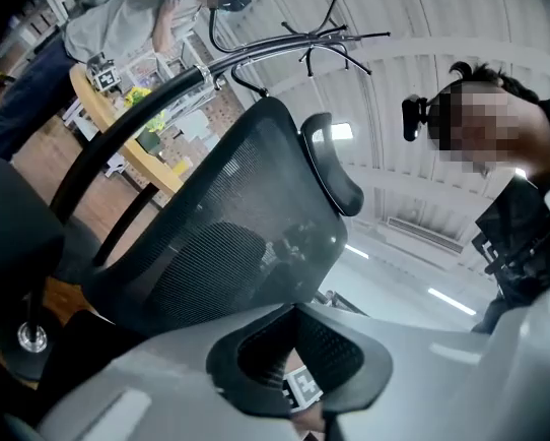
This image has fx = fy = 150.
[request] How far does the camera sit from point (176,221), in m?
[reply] I'd say 0.198 metres.
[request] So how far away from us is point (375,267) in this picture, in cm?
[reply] 306.5 centimetres from the camera.
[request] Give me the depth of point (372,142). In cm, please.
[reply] The camera is 161.0 centimetres from point (372,142).
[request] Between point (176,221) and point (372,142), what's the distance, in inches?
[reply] They're about 87.1 inches apart.
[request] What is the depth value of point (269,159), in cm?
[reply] Roughly 29.2 centimetres from the viewpoint.
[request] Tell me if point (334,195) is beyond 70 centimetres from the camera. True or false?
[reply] False.
